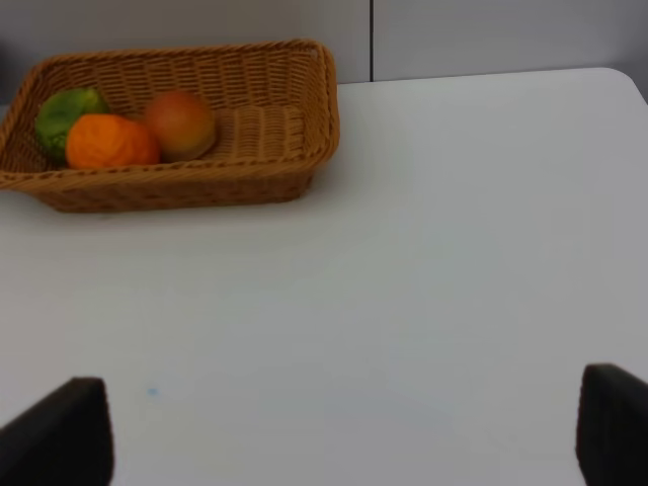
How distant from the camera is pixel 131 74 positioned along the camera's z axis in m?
0.614

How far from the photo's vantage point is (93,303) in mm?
482

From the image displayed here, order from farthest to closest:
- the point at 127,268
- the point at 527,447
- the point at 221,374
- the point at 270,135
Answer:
the point at 270,135
the point at 127,268
the point at 221,374
the point at 527,447

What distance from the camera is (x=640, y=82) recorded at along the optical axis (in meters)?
0.678

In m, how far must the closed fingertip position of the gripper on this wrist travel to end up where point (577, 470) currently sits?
0.307

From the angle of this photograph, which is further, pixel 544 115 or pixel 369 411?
pixel 544 115

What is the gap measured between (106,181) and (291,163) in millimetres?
146

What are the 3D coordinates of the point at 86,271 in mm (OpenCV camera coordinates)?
(-194, 20, 506)

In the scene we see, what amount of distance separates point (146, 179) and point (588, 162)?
0.386 meters

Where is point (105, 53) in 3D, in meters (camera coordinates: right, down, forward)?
(-0.212, -0.191, 0.605)

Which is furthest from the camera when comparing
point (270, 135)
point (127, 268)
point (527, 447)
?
point (270, 135)

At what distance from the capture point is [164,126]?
0.540 metres

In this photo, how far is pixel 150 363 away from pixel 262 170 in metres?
0.168

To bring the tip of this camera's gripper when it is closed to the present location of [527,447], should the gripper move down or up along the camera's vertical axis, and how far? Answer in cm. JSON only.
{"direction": "down", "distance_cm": 9.2}

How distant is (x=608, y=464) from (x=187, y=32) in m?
0.597

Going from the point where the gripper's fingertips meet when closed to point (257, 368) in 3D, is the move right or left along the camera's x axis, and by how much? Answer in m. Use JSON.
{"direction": "left", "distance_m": 0.050}

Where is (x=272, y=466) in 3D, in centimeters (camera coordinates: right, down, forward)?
(-3.1, 13.6, 38.3)

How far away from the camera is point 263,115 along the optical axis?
628mm

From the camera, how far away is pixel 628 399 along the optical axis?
100mm

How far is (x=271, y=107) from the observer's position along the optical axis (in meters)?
0.636

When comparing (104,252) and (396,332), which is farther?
(104,252)

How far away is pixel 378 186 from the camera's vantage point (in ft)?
1.812

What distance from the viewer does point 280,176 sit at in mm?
489

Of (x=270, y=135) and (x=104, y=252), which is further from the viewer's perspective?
(x=270, y=135)

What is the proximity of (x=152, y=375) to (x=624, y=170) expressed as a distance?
432mm

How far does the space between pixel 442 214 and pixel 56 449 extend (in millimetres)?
452

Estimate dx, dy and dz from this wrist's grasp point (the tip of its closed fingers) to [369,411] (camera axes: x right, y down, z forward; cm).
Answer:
(2.6, 7.7, 28.3)
